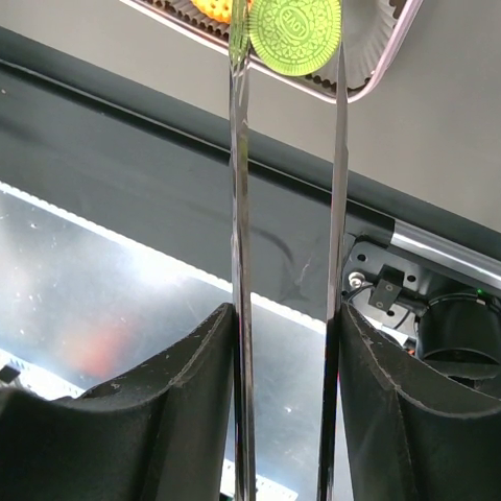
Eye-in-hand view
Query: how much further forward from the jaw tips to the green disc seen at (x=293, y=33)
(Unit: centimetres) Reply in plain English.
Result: The forward distance from the fingertips along the gripper's pointing direction to the green disc seen at (x=293, y=33) is 7.4cm.
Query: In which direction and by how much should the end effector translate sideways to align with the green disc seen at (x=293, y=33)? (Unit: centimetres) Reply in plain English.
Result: Compared with the fingertips, the green disc seen at (x=293, y=33) sits off to the side by 0.3cm right.
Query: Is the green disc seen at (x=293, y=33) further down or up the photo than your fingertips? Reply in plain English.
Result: In the photo, the green disc seen at (x=293, y=33) appears further up.
